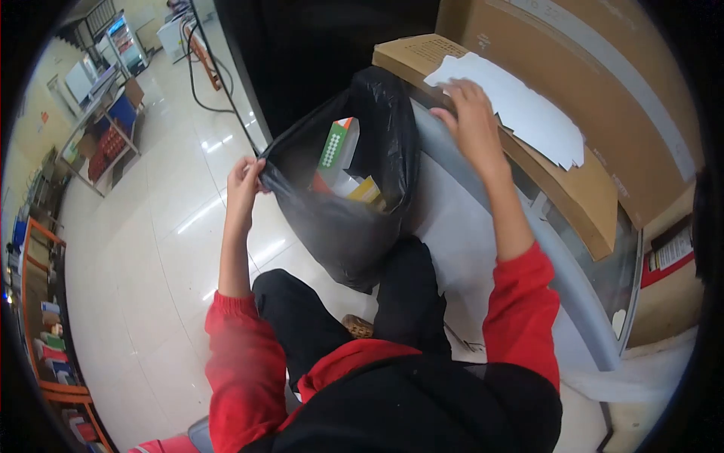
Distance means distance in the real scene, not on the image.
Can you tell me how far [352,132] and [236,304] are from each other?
1.518 ft

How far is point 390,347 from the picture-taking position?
424mm

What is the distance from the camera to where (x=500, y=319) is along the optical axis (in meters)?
0.272

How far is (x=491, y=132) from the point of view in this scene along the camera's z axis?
246 millimetres

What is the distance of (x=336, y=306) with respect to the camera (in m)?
1.006

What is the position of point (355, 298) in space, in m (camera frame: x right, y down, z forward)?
(-0.005, 0.350, 1.068)

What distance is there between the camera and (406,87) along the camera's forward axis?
15.95 inches

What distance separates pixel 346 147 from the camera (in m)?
0.576

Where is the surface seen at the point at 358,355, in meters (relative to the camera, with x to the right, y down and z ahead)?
(0.004, 0.268, 0.425)

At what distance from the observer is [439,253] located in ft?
2.029

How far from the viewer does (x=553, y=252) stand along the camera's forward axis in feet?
0.914

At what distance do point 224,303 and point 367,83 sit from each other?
1.610 ft

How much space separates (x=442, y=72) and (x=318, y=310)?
2.098ft

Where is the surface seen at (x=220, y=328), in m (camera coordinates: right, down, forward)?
(-0.197, 0.149, 0.269)

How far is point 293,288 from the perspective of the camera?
0.622 m
